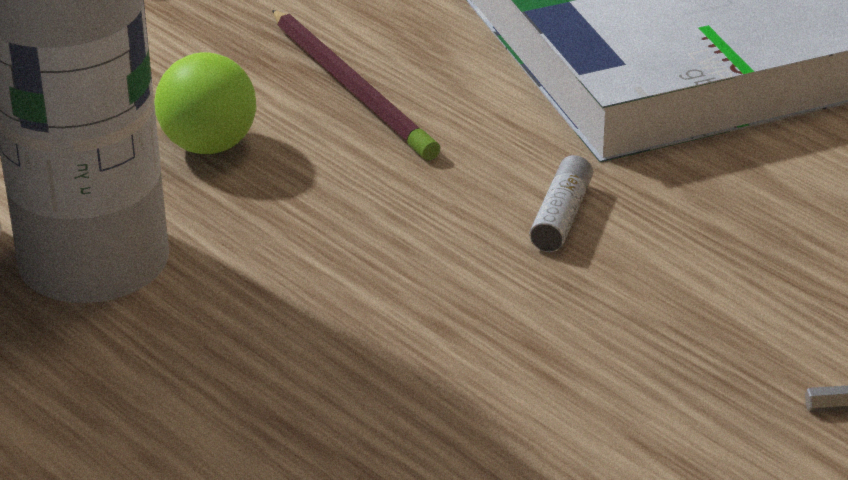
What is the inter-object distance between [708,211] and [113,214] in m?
0.242

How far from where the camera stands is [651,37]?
36.19 inches

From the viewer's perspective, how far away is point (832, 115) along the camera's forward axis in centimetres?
91.9

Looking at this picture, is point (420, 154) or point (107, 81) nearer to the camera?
point (107, 81)

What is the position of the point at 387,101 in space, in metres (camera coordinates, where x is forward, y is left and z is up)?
(0.917, 0.016, 0.060)

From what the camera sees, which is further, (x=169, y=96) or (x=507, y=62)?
(x=507, y=62)

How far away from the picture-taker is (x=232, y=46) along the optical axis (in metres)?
0.971

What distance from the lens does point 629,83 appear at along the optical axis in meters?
0.889

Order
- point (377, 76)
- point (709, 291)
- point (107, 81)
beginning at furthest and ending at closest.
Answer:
point (377, 76) → point (709, 291) → point (107, 81)

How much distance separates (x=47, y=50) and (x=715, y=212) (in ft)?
0.925

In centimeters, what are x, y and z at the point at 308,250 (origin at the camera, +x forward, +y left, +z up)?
(84.4, 4.6, -0.4)

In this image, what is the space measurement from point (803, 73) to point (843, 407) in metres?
0.199

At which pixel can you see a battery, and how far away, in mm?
[561,204], 844 mm

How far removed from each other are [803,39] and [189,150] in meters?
0.269

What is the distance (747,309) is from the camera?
0.811 metres

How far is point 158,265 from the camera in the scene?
32.68 inches

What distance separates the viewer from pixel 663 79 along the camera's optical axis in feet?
2.925

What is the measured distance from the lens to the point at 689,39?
36.12 inches
